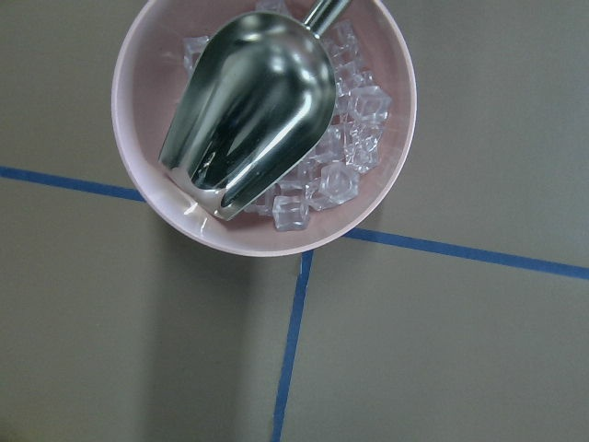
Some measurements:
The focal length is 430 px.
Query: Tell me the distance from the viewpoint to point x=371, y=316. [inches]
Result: ~15.0in.
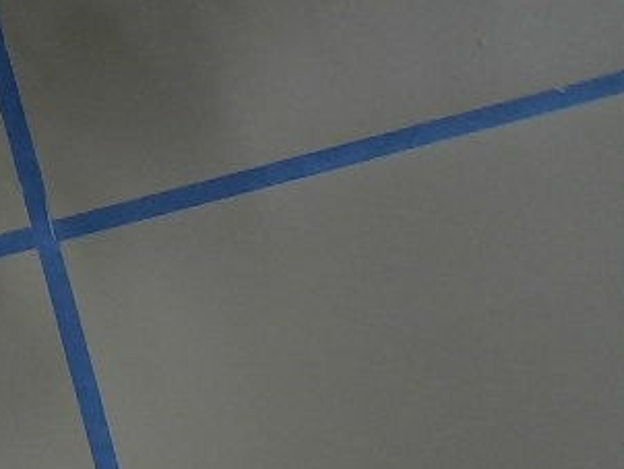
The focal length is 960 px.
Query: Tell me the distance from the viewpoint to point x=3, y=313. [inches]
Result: ~15.2in.
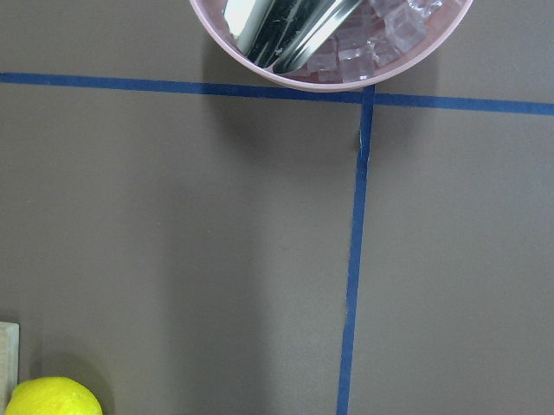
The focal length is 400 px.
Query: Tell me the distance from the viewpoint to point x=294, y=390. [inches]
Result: ~14.4in.
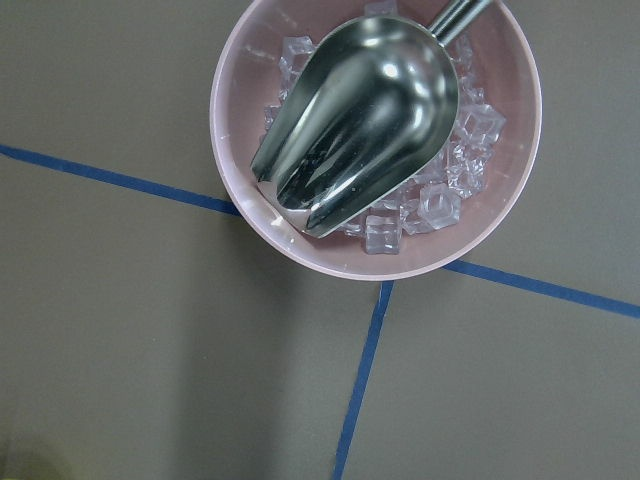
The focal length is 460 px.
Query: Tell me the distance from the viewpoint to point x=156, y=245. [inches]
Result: ~15.3in.
